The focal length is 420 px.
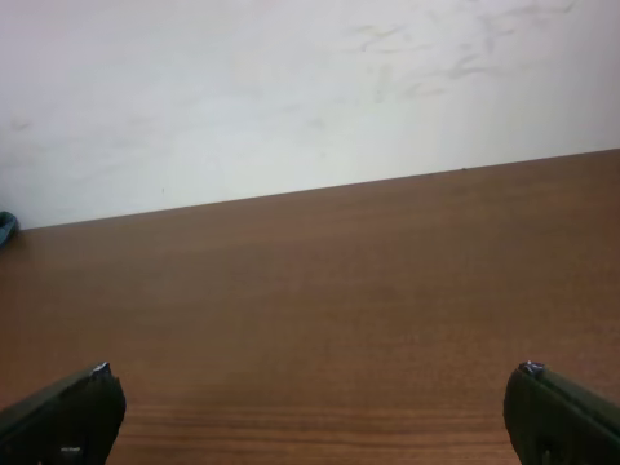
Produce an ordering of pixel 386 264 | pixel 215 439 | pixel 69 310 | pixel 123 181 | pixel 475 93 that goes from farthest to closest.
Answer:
pixel 123 181
pixel 475 93
pixel 69 310
pixel 386 264
pixel 215 439

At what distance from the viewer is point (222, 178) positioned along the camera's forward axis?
0.648 meters

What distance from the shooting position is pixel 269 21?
0.529 meters

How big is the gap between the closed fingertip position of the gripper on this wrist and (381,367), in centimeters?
23.9

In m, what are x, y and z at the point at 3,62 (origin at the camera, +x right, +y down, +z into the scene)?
(-0.440, -0.244, 0.596)

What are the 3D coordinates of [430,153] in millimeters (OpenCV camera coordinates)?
(171, -112, 590)

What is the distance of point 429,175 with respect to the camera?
598 millimetres

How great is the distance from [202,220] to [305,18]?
1.013 ft

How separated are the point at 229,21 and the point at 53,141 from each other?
0.343 meters

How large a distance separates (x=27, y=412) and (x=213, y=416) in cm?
26.5

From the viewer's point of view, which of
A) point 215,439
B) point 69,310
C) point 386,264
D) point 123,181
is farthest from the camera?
point 123,181

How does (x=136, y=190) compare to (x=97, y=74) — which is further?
(x=136, y=190)

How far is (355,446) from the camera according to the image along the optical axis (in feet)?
0.876

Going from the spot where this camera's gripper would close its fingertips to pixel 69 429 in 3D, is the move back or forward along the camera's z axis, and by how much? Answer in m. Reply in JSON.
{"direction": "back", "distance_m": 0.017}

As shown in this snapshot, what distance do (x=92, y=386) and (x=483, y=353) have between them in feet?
0.949

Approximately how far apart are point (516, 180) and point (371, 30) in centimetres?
26.4

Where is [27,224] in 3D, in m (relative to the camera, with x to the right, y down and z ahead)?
(-0.498, -0.015, 0.736)

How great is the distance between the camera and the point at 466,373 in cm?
29.7

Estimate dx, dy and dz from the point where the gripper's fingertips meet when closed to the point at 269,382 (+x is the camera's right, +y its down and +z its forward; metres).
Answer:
(-0.032, 0.082, 0.231)

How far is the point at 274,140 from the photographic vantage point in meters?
0.608

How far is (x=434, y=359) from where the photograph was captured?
0.314 m

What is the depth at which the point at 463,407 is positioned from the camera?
275 mm

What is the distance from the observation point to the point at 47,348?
423 mm

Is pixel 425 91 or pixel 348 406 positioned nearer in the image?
pixel 348 406

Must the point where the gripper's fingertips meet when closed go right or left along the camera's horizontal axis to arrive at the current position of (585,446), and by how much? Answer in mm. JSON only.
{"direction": "right", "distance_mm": 46}

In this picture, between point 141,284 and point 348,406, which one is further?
point 141,284

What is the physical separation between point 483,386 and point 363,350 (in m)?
0.092
